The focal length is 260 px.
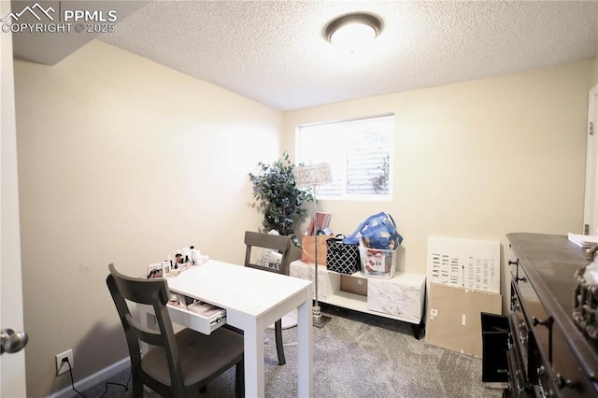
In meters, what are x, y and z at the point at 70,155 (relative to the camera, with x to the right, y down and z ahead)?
(-1.45, -0.28, 1.66)

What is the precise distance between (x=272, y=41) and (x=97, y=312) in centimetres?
221

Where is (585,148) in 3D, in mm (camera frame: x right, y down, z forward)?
(2223, -395, 2037)

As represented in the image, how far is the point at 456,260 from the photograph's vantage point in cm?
243

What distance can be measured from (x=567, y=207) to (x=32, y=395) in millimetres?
3921

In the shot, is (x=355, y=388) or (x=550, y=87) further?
(x=550, y=87)

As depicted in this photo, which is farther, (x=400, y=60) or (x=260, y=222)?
(x=260, y=222)

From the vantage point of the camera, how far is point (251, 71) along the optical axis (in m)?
2.24

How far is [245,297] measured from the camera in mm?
1380

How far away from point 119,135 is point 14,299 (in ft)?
4.86

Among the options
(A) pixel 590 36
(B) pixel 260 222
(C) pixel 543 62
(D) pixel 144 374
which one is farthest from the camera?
(B) pixel 260 222

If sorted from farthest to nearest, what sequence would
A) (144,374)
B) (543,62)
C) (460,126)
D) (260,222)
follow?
(260,222) → (460,126) → (543,62) → (144,374)

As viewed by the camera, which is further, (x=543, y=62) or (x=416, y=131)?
(x=416, y=131)

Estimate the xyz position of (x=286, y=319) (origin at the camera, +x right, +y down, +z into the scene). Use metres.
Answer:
(-0.13, 1.22, 2.65)

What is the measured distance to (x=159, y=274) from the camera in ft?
5.58

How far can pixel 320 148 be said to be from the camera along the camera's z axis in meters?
3.38

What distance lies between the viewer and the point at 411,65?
212cm

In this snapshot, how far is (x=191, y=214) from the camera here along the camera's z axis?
7.76ft

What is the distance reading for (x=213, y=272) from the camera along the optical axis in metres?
1.78

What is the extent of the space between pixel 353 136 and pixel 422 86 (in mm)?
879

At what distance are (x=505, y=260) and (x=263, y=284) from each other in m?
2.18

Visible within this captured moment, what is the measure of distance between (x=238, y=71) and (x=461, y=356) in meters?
2.98

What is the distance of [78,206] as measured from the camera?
170 cm
